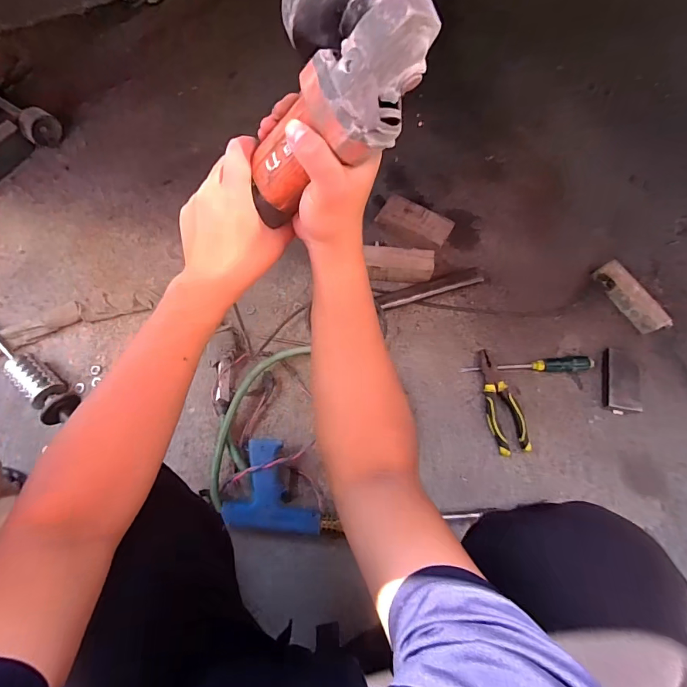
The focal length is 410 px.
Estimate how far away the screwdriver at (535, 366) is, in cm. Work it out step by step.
Opposite edges: (461, 368), (593, 368)
Real size across the view ≈ 25.5 cm
Size in the image = 593 - 461 = 132 px
Depth = focal length × real size / size in the image = 410 × 25.5 / 132 = 79.2 cm
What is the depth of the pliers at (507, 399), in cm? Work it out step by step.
Opposite edges: (480, 351), (510, 456)
Real size across the view ≈ 20.8 cm
Size in the image = √((510 - 480)² + (456 - 351)²) = 109 px
Depth = focal length × real size / size in the image = 410 × 20.8 / 109 = 78.2 cm
